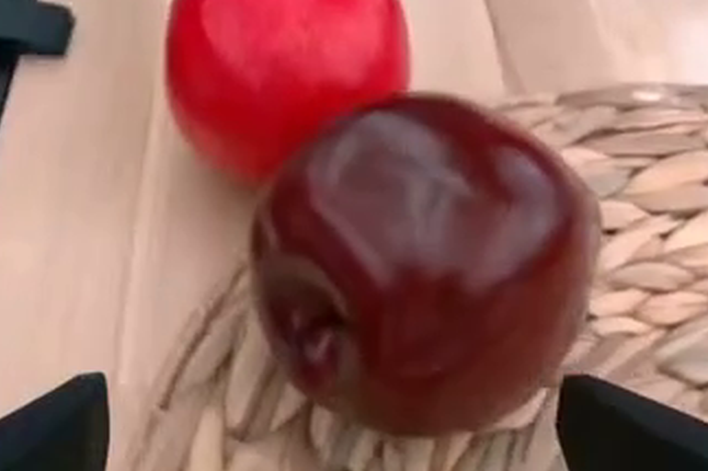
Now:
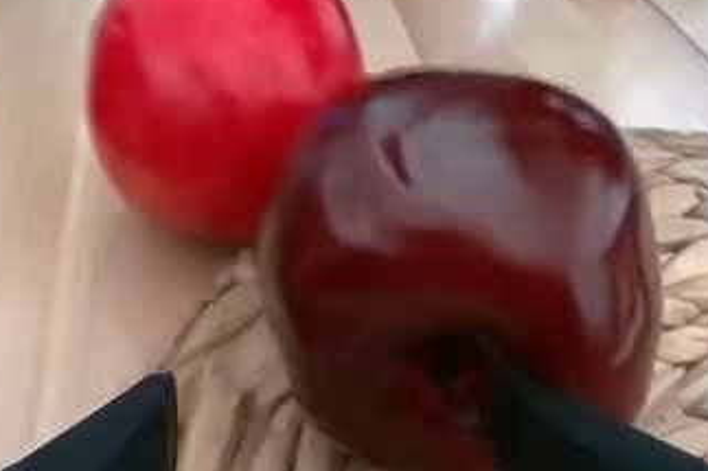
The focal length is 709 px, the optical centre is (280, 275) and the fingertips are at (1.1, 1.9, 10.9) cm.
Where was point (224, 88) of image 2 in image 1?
[275, 73]
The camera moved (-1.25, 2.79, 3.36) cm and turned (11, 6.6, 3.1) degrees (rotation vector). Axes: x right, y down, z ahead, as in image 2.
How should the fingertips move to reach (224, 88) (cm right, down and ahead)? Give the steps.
Match in image 1: (275, 73)
Lens distortion: small
Corrected for the turn = (275, 73) rotated by (-11, -6.6, -3.1) degrees = (187, 216)
Parallax in y = 216 − 88 = 128 px
Pixels from centre = 216 − 275 = -59 px
Depth = (focal length × move down − pixels from centre × move ahead) ÷ parallax = (709 × 2.79 − (-59) × 3.36) ÷ 128 = (1978.11 − (-198.24)) ÷ 128 = 2176.35 ÷ 128 = 17.0 cm
Right of the camera = (x − centre x) × depth ÷ focal length = (224 − 280) × 17.0 ÷ 709 = -1.3 cm
Down from the camera = (y − centre y) × depth ÷ focal length = (88 − 275) × 17.0 ÷ 709 = -4.5 cm
From the fingertips = (right, down, depth) − fingertips = (-1.3, -4.5, 17.0) − (1.1, 1.9, 10.9) = (-2.4, -6.4, 6.1) cm
Between the fingers? no
